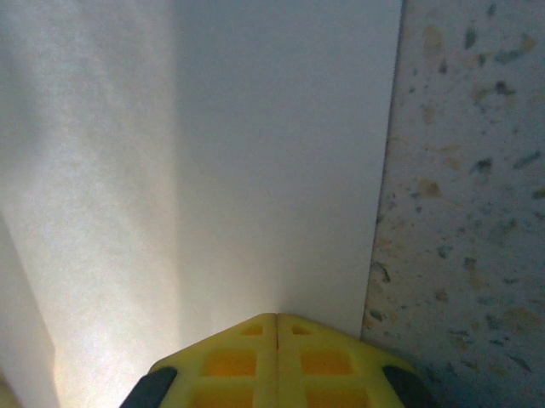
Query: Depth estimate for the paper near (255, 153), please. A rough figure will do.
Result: Somewhere near 83mm.
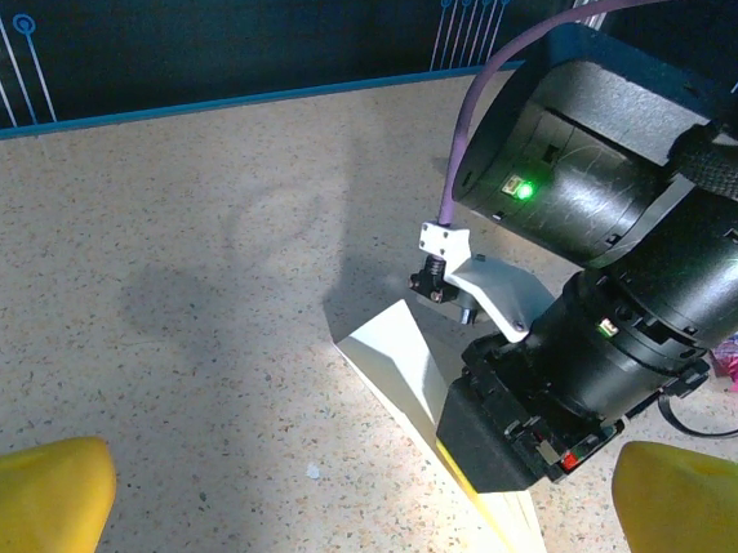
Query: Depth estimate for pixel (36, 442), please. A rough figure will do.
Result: Somewhere near 281mm.
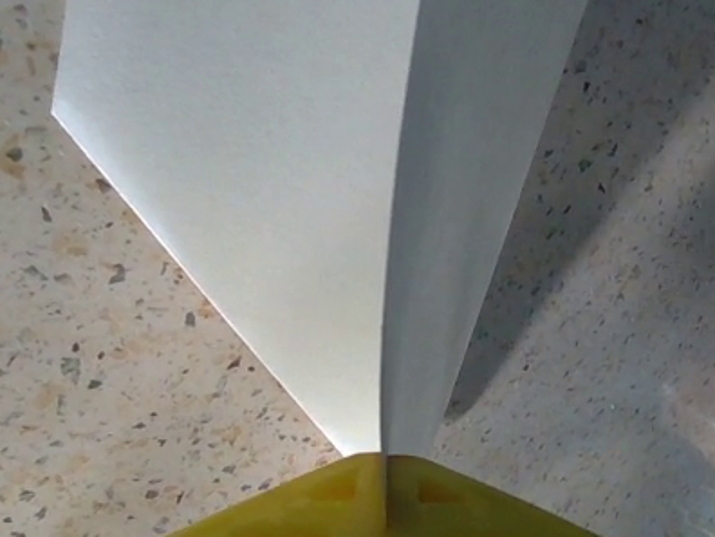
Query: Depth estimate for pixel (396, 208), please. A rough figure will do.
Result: Somewhere near 126mm.
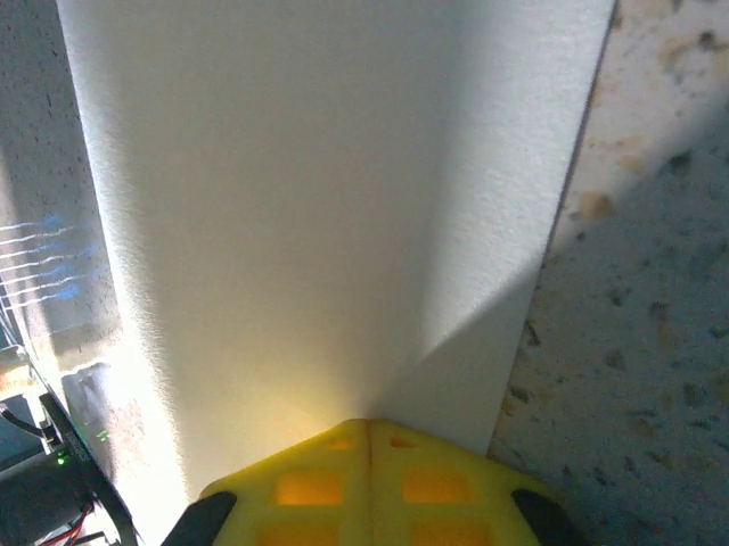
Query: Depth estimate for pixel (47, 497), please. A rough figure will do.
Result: Somewhere near 370mm.
